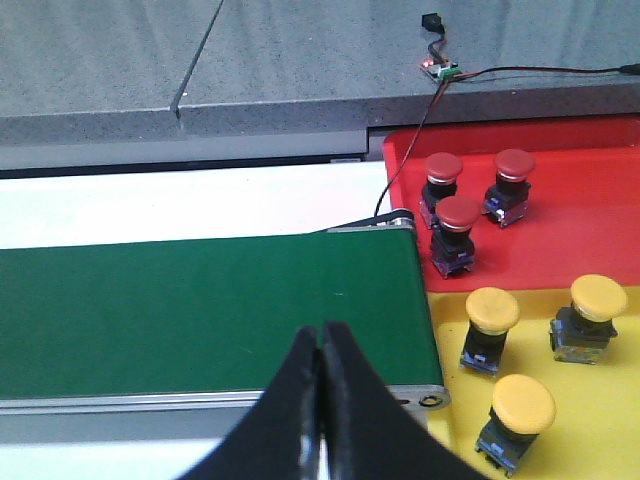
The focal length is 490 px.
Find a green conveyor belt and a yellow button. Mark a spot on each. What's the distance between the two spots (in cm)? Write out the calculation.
Green conveyor belt: at (187, 315), depth ≈ 38.7 cm
Yellow button: at (523, 402), depth ≈ 31.0 cm
Difference across the image ≈ 23.4 cm
Depth difference = 38.7 − 31.0 = 7.7 cm
Straight-line distance = √(difference across the image² + depth difference²) = √(23.4² + 7.7²) = 24.6 cm
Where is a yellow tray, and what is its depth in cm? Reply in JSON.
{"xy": [592, 440], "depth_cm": 36.2}
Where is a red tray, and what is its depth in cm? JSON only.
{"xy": [578, 229], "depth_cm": 51.1}
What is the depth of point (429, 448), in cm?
6.6
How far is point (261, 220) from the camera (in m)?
0.56
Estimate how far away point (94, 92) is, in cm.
60.9
